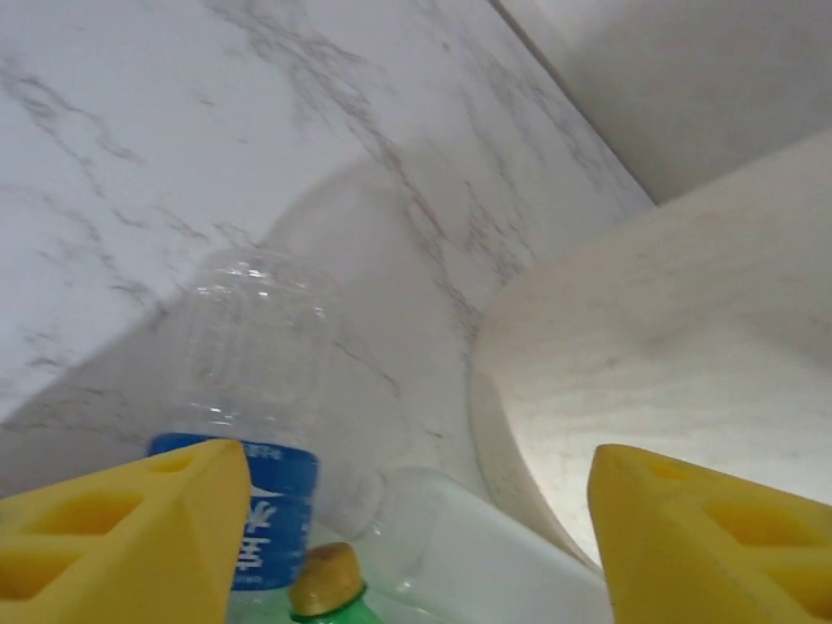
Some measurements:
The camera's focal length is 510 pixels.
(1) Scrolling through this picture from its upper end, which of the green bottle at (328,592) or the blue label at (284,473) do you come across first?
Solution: the blue label
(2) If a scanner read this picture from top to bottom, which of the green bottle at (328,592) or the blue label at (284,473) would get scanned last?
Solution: the green bottle
